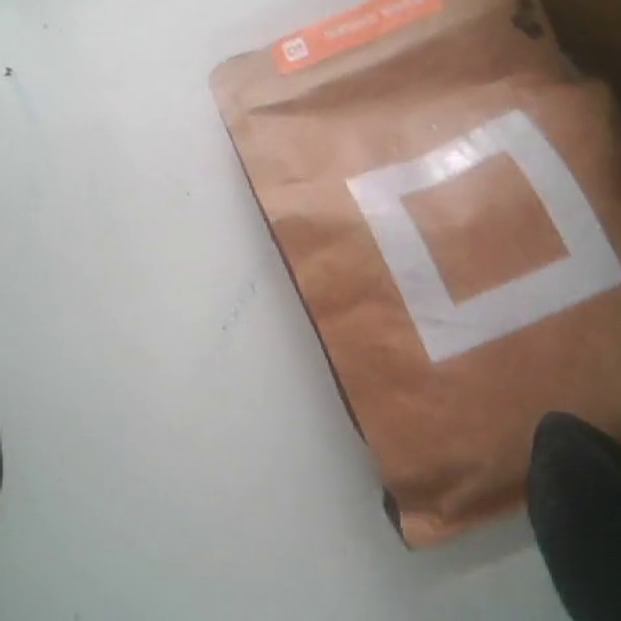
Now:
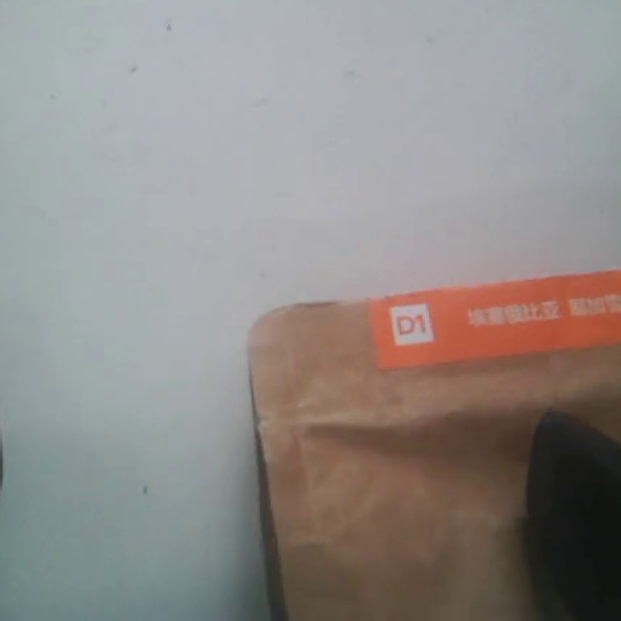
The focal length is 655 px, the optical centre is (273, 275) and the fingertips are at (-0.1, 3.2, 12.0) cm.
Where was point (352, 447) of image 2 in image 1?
[274, 114]
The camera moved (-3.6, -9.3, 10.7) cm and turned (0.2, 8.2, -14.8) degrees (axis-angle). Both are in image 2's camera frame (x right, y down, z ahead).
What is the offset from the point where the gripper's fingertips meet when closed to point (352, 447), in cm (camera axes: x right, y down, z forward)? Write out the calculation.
Match in image 1: (274, 114)
Lens distortion: small
Corrected for the turn = (274, 114) rotated by (-0.2, -8.2, 14.8) degrees = (222, 109)
Shift in y = 109 - 447 = -338 px
Pixels from centre = 109 - 275 = -166 px
Depth = (focal length * move down - pixels from centre * move ahead) / shift = (655 * (-9.3) - (-166) * 10.7) / (-338) = (-6091.5 - (-1776.2)) / (-338) = -4315.3 / (-338) = 12.8 cm
Right of the camera = (x - centre x) * depth / focal length = (352 - 273) * 12.8 / 655 = 1.5 cm
Down from the camera = (y - centre y) * depth / focal length = (447 - 275) * 12.8 / 655 = 3.4 cm
Offset = (right, down, depth) - fingertips = (1.5, 3.4, 12.8) - (-0.1, 3.2, 12.0) = (1.6, 0.2, 0.8) cm
Would closing now pinch that exact spot? maybe
